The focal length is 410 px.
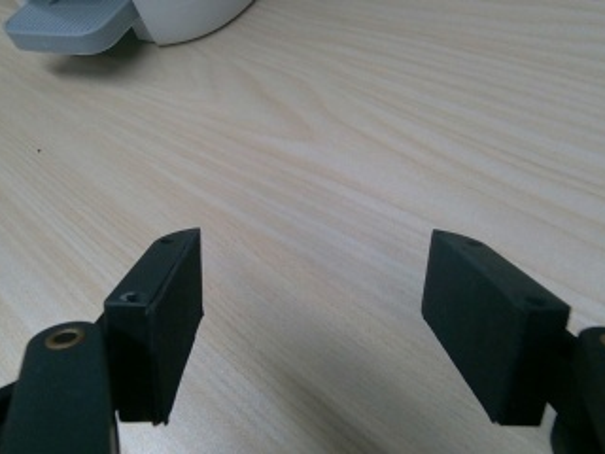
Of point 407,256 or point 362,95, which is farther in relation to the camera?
point 362,95

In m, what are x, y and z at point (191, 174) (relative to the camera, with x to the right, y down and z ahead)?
(-0.048, -0.022, 0.174)

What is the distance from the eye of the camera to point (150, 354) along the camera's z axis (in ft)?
0.217

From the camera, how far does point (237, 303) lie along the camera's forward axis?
0.141 meters

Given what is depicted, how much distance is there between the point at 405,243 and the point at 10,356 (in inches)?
5.73

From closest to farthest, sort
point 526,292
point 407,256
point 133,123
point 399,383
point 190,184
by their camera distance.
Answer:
1. point 526,292
2. point 399,383
3. point 407,256
4. point 190,184
5. point 133,123

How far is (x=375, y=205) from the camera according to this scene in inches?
6.13

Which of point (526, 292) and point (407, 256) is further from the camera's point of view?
point (407, 256)

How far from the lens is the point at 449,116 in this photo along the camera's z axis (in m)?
0.175

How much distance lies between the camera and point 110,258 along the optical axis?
156 millimetres

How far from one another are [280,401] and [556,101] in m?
0.158

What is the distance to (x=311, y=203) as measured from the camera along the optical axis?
0.160m

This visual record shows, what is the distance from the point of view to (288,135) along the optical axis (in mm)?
180

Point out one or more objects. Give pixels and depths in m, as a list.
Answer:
- pedal (69, 23): 0.196 m

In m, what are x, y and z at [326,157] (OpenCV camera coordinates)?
(0.009, -0.028, 0.171)

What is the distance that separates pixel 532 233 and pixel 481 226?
16 millimetres

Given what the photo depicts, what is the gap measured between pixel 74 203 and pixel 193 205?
0.056 meters

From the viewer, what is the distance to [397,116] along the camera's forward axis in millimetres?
178
